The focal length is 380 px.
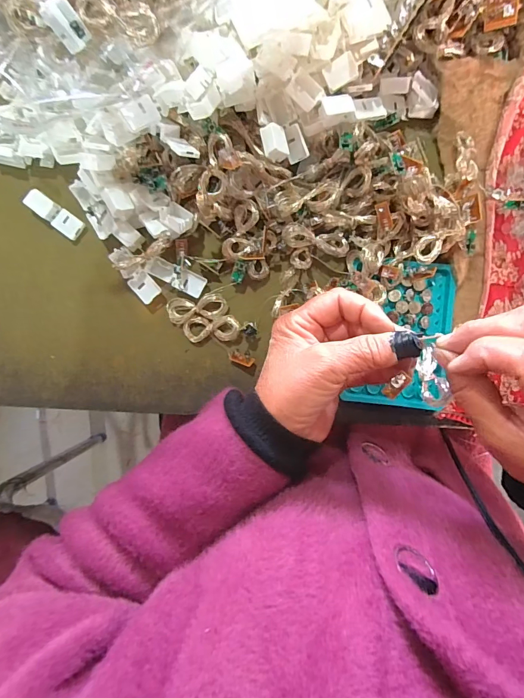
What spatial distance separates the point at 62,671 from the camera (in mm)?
196

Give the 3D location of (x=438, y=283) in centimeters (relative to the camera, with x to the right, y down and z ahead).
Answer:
(16.2, -6.0, 33.7)

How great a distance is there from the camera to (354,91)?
290 mm

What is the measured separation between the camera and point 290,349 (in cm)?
25.6

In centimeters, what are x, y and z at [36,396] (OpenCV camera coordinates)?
(-20.6, 4.2, 35.4)

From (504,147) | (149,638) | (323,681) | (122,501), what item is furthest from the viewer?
(504,147)

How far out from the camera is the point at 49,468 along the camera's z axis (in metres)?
0.775

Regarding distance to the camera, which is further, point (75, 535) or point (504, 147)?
point (504, 147)

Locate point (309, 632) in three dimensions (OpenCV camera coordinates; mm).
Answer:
(24, 142, 196)

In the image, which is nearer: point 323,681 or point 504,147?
point 323,681

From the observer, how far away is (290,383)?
242 mm

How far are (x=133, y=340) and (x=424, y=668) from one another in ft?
0.987

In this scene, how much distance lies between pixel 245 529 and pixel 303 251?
0.221 m

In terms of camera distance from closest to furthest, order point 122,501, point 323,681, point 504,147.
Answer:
point 323,681, point 122,501, point 504,147

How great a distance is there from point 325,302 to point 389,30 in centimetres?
20.8

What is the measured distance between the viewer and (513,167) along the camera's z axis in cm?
32.4

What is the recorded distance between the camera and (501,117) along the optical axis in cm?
30.7

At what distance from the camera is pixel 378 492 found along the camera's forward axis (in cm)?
28.3

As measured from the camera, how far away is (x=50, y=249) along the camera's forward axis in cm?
34.9

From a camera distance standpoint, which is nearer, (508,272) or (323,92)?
(323,92)

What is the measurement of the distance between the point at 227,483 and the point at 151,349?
0.504 ft

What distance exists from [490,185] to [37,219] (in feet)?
1.344

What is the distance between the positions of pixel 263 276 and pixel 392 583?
0.797ft
